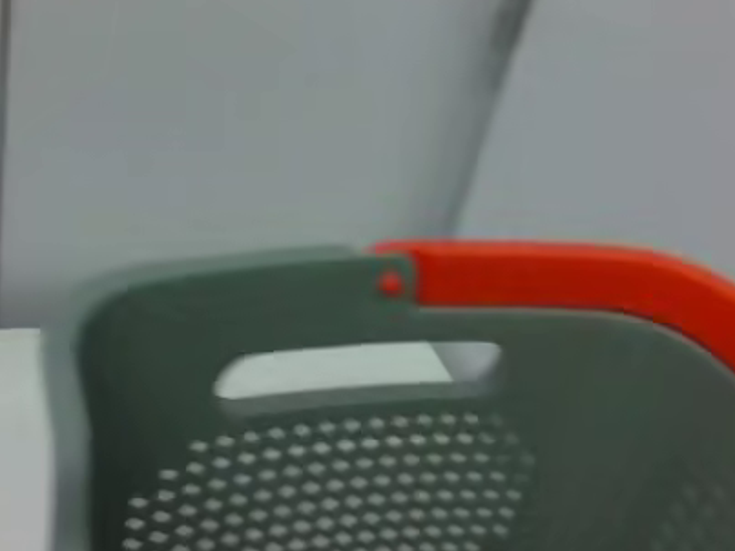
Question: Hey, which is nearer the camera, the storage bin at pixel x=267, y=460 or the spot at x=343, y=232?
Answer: storage bin at pixel x=267, y=460

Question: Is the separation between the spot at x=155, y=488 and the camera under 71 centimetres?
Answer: yep

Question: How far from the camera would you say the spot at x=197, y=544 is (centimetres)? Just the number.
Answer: 41.6

